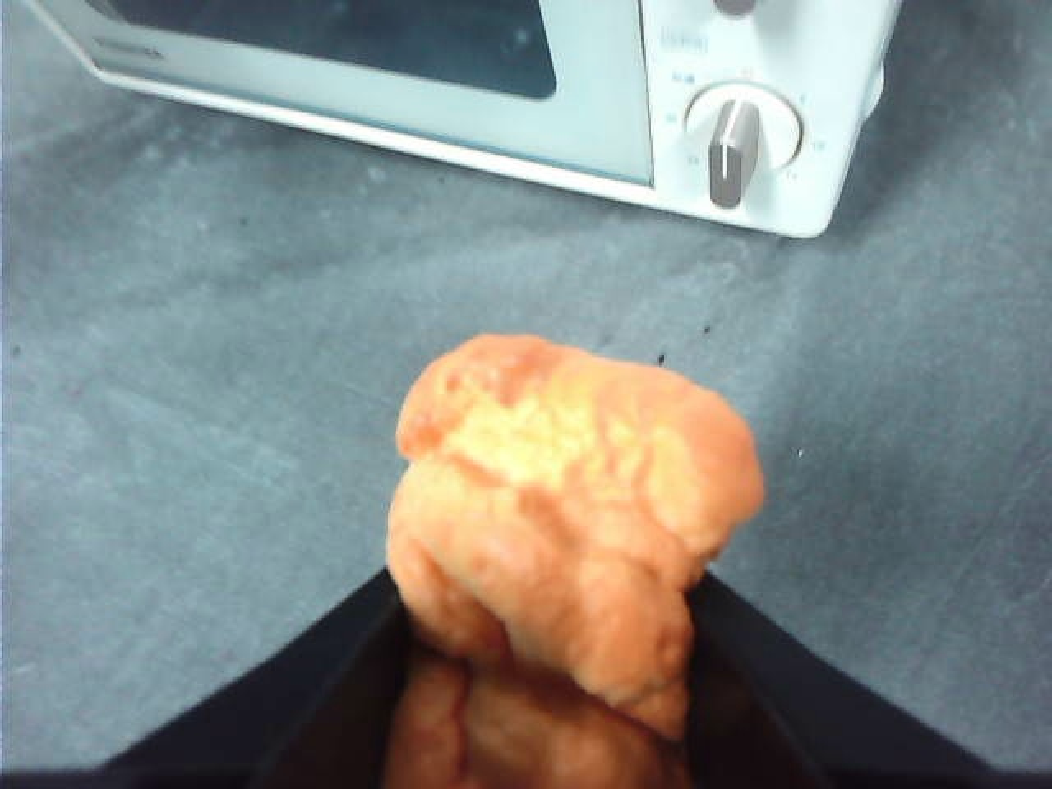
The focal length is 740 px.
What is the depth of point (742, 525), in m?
0.265
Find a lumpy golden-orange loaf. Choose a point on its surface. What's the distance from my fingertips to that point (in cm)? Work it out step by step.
Where the fingertips would meet: at (544, 570), depth ≈ 12.3 cm
Lumpy golden-orange loaf: at (576, 484), depth ≈ 9.8 cm
Ahead = object depth - fingertip depth = 9.8 - 12.3 = -2.5 cm
Right of the fingertips ≈ 0.4 cm
Down from the fingertips ≈ -1.7 cm
Total distance = √(ahead² + right² + down²) = √((-2.5)² + 0.4² + (-1.7)²) = 3.0 cm
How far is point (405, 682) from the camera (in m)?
0.108
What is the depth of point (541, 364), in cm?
10.8
